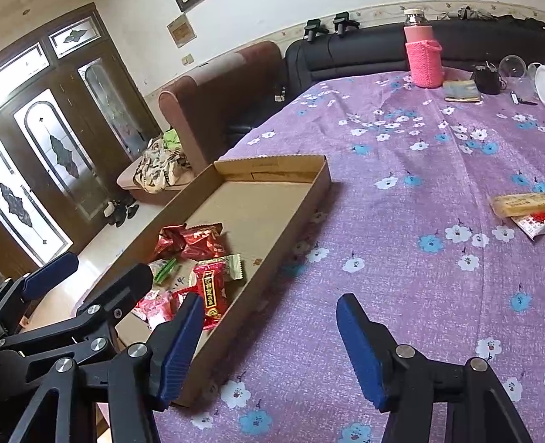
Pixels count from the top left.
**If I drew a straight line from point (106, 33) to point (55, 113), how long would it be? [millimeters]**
Around 1228 mm.

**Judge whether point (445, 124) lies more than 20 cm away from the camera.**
yes

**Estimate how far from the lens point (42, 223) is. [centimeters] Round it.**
The depth is 211 cm.

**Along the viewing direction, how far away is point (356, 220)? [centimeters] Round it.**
Roughly 27 cm.

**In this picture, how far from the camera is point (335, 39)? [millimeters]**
The depth is 1312 mm.

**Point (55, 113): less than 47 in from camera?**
no

